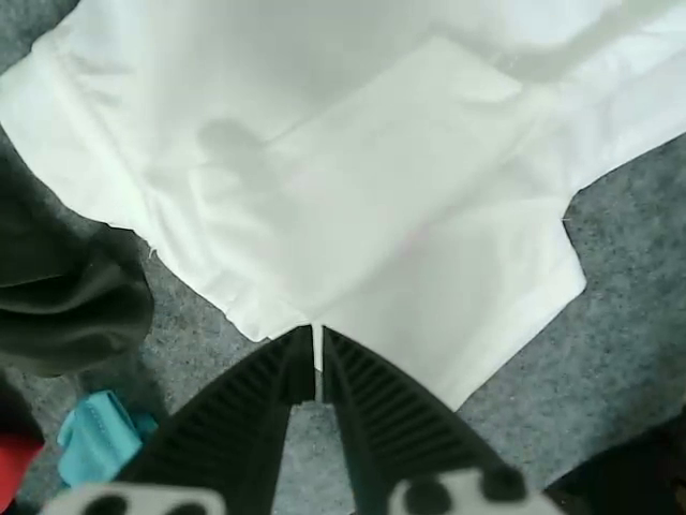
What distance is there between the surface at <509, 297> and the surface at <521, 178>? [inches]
2.1 in.
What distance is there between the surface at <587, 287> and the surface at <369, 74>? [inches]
5.2 in.
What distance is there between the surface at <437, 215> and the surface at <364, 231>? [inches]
1.2 in.
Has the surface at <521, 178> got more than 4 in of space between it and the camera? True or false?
True.
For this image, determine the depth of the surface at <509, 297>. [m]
0.214 m.
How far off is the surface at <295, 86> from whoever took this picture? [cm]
17.5 cm.
